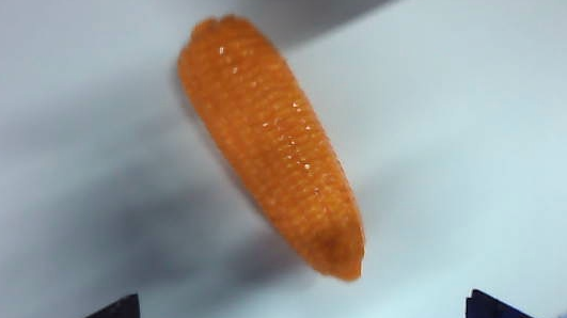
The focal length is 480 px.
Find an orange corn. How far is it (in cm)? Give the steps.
Position in the image: (271, 143)
Opposite edges: (201, 21), (355, 278)
Apparent size = √((355 − 201)² + (278 − 21)²) = 300 px
True size ≈ 14.1 cm
Distance from the camera = focal length × true size ÷ apparent size = 480 × 14.1 ÷ 300 = 22.6 cm
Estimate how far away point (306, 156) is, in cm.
21.6
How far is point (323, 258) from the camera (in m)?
0.22
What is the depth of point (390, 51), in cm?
26.8
